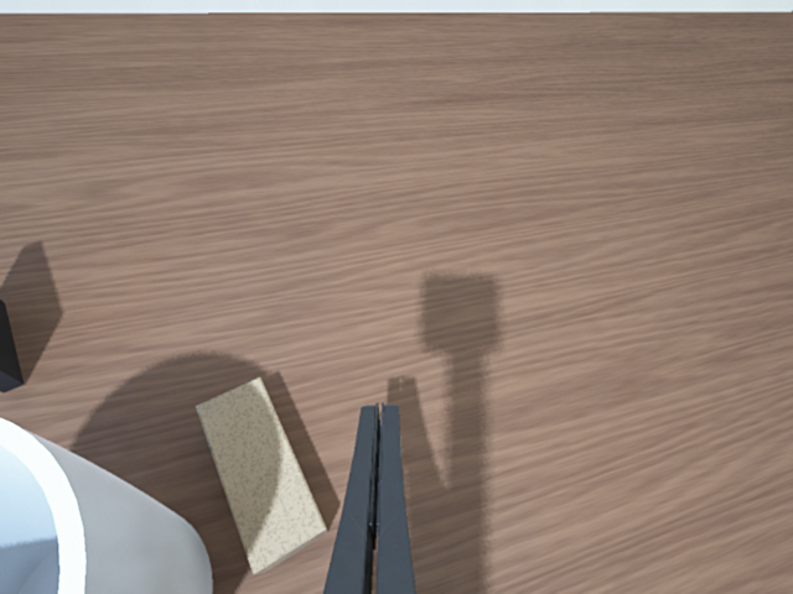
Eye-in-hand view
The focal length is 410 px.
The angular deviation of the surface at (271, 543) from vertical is 90 deg.
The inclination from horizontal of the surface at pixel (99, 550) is 89 deg.
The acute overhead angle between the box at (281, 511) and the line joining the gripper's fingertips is 60 deg.
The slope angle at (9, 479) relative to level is 87 deg.
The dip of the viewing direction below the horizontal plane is 56 deg.
